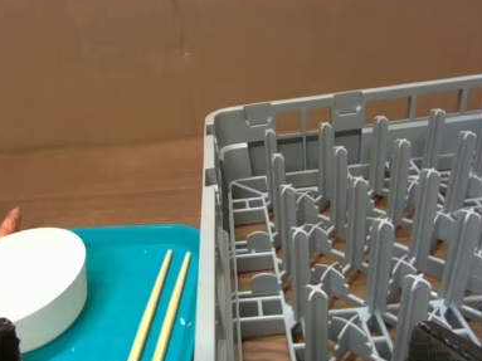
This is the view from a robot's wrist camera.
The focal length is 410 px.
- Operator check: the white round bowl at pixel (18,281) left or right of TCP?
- Hmm, left.
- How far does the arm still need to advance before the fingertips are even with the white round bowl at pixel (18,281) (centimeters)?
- 20.6 cm.
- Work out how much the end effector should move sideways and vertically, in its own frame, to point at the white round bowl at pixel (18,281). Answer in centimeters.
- You'd move 16.3 cm left and 13.8 cm down.
